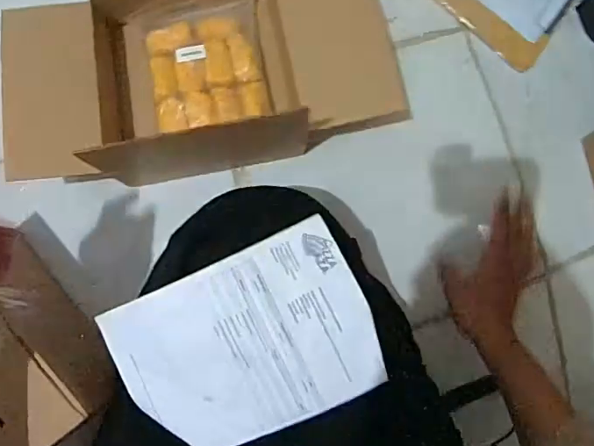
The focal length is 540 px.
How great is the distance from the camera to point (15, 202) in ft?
1.848

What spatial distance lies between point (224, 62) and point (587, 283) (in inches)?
19.58

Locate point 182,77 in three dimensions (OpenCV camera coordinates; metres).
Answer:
(-0.121, -0.156, 0.557)

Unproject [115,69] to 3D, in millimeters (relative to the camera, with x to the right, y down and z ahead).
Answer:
(-208, -175, 580)

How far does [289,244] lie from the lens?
427mm

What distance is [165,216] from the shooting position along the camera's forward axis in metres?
0.582

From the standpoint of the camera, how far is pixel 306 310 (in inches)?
16.37

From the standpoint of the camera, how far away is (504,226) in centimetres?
51.7

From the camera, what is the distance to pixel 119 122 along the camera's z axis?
1.851ft

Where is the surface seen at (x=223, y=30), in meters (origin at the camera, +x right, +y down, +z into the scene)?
(-0.077, -0.209, 0.561)

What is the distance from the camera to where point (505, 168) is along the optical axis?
608 mm

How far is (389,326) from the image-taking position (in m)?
0.522

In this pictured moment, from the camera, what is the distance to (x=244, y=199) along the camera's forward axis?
475mm
